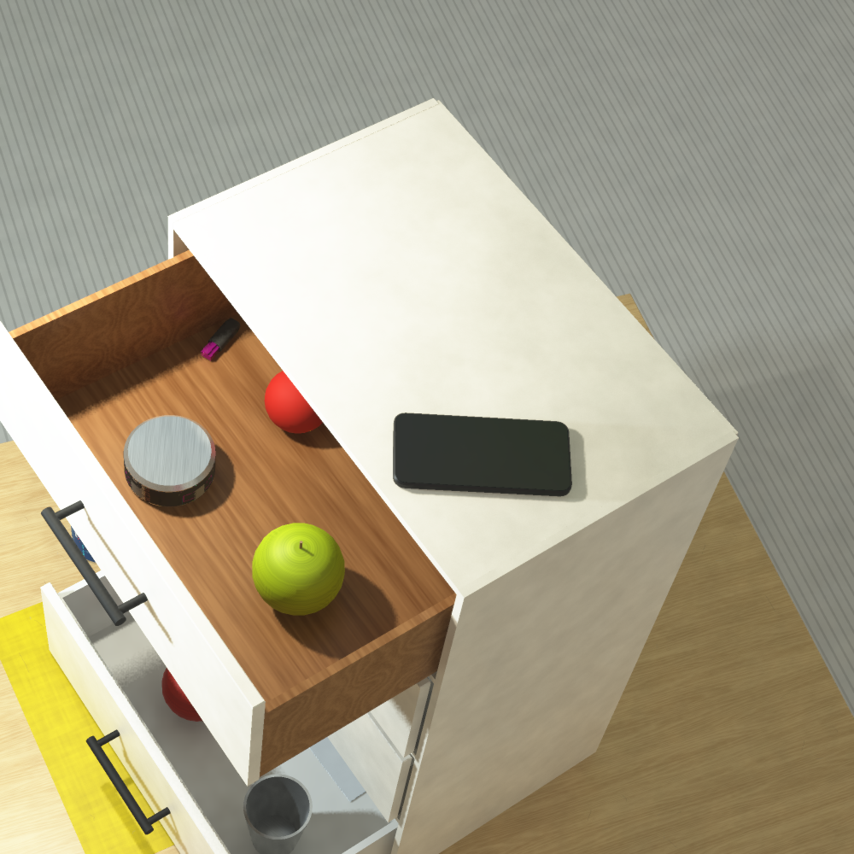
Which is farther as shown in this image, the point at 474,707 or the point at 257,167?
the point at 257,167

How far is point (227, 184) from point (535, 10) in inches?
31.69

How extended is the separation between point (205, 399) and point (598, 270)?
68.95 inches

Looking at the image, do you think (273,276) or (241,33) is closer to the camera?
(273,276)

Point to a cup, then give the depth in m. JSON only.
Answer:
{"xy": [277, 813], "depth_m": 2.071}

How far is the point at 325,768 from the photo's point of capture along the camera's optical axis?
6.938ft

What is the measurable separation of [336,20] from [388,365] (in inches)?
88.13

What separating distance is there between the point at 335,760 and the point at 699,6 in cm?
225.3

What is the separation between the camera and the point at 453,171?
1.750m

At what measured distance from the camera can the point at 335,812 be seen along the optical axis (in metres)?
2.088

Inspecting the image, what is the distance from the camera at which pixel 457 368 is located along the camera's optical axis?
1621 mm

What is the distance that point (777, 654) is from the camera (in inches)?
89.71

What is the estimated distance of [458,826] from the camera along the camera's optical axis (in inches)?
80.56

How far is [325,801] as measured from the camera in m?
2.095

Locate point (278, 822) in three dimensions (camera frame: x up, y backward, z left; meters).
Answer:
(-0.449, -2.070, 0.168)

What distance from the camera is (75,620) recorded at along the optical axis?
2.049 m

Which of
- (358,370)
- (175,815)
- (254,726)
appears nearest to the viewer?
(254,726)

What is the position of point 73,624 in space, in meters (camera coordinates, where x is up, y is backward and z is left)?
(-0.218, -2.012, 0.391)

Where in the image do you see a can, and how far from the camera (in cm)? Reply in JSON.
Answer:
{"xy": [169, 460], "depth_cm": 168.9}
